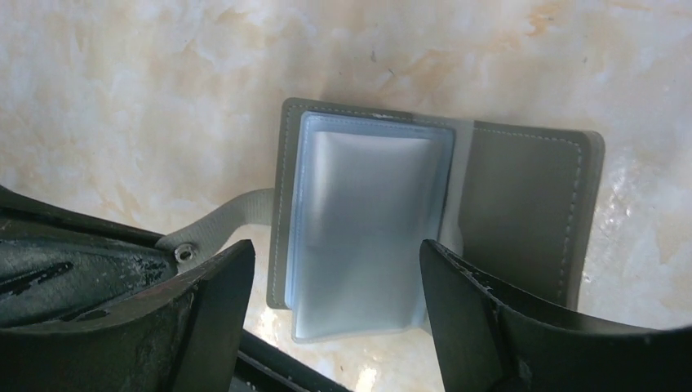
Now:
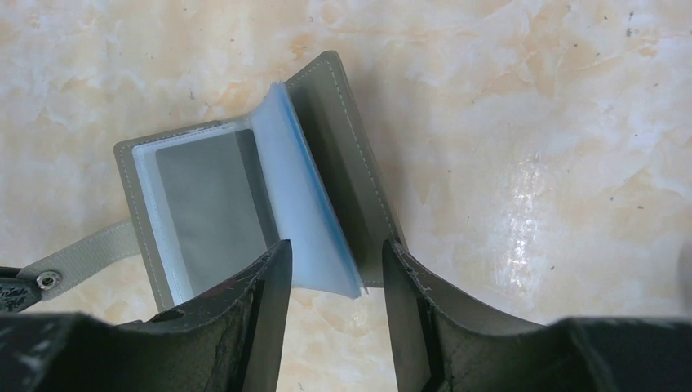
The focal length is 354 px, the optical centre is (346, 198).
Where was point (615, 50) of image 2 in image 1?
out of view
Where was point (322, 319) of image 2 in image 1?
hidden
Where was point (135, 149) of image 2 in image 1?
[306, 115]
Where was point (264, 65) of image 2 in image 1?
[483, 35]
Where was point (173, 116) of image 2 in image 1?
[343, 77]
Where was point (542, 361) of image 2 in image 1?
on the gripper
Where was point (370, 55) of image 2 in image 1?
[652, 48]
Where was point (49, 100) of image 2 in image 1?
[200, 31]
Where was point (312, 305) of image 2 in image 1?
hidden
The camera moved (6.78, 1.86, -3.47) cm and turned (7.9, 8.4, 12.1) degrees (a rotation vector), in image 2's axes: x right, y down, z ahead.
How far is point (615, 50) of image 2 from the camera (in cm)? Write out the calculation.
Same point in image 1: out of view, so can't triangulate
Estimated depth ≈ 16.2 cm
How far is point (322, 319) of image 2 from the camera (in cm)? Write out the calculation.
Same point in image 1: hidden, so can't triangulate
Estimated depth ≈ 20.4 cm
